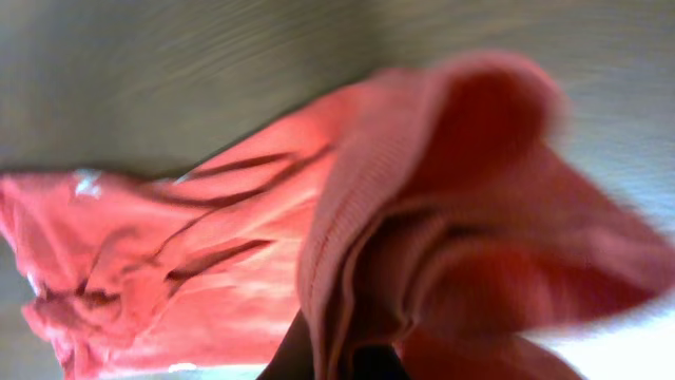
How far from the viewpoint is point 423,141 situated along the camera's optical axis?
0.204 meters

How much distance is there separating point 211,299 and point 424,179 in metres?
0.230

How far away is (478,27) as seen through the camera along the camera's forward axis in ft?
0.644

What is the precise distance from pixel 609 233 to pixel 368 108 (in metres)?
0.164

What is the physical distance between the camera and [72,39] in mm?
302

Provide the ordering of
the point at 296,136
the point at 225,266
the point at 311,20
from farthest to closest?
the point at 225,266, the point at 296,136, the point at 311,20

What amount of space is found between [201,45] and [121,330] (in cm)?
29.8

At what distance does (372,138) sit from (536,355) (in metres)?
0.189

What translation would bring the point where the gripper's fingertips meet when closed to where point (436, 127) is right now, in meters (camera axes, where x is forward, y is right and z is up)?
(0.108, 0.060, 0.071)

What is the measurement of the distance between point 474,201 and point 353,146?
83 millimetres

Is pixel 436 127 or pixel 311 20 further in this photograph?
pixel 311 20

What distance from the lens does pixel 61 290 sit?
0.374m

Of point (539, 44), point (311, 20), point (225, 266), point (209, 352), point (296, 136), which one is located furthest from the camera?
point (209, 352)

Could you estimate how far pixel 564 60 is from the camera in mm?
187

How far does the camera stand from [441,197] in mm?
205

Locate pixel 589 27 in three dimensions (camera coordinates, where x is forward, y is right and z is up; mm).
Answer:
(179, 135, 85)

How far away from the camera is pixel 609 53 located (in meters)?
0.180

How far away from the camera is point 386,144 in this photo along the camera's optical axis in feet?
0.705

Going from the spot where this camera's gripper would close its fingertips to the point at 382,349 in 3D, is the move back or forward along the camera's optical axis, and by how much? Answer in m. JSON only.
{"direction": "back", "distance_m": 0.031}

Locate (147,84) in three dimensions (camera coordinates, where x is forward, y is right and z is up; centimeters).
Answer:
(28.8, -15.9, 8.8)

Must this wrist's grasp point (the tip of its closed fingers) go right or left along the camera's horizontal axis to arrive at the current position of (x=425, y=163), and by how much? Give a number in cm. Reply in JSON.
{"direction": "right", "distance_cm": 5.4}

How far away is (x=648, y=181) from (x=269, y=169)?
23.6cm

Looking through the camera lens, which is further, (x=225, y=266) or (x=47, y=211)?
(x=47, y=211)

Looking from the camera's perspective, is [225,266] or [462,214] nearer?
[462,214]

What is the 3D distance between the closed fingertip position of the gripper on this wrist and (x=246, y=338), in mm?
268

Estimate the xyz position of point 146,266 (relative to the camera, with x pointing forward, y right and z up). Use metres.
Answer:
(0.325, -0.180, -0.074)

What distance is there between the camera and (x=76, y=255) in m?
0.359
